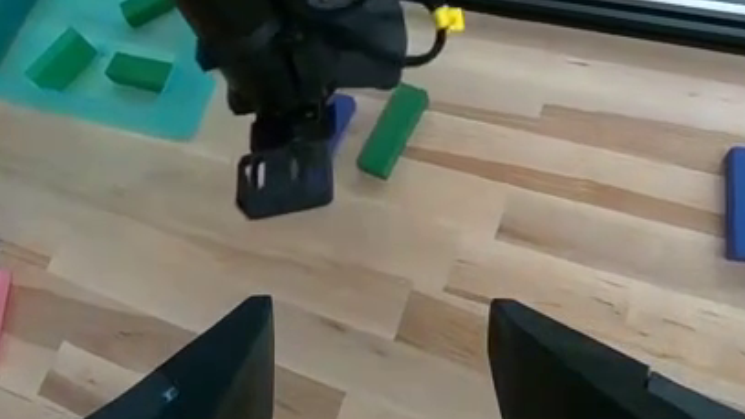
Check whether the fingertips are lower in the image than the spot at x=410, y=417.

No.

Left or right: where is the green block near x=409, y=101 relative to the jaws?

Right.

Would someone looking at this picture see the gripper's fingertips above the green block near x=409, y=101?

No.

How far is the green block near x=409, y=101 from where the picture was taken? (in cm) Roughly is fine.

~46 cm.

